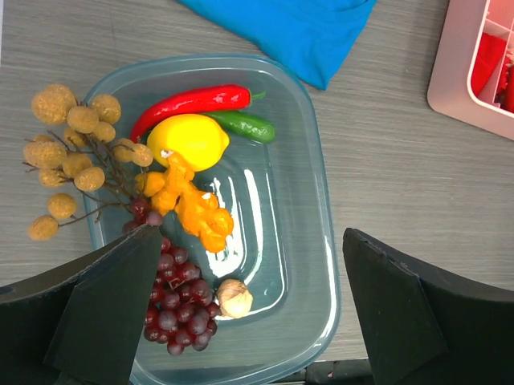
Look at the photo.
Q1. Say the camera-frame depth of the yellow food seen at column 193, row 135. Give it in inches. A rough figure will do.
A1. Approximately 13 in.

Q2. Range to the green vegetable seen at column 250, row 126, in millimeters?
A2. Looks like 384 mm.

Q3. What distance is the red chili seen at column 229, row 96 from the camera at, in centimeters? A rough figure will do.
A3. Around 35 cm.

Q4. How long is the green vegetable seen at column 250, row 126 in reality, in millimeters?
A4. I'd say 83 mm.

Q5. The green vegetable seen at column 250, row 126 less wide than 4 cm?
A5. Yes.

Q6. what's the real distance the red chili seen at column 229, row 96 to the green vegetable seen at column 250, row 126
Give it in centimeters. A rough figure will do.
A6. Somewhere around 5 cm.

